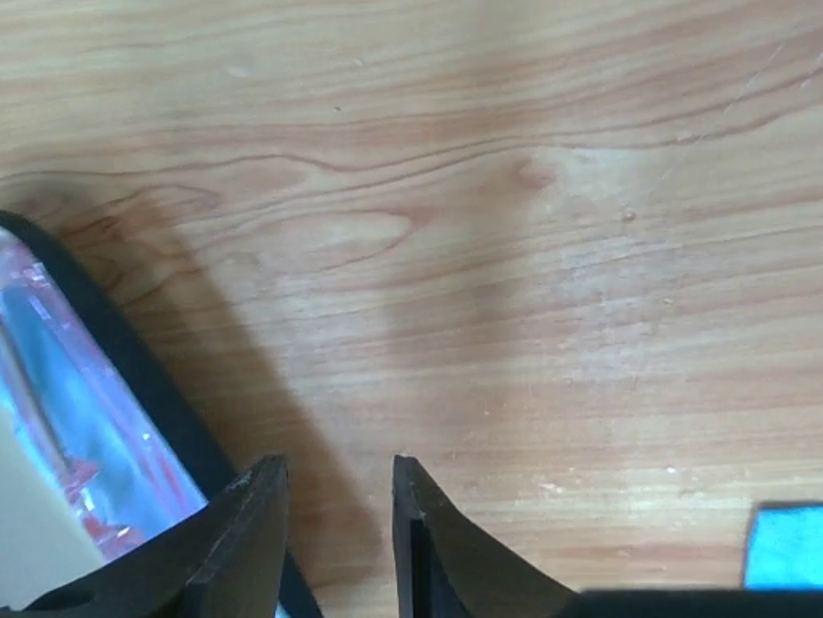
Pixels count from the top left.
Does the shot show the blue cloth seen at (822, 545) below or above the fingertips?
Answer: below
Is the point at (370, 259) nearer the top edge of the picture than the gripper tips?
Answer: yes
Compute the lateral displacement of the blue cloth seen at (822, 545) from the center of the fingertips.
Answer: right by 13.0cm
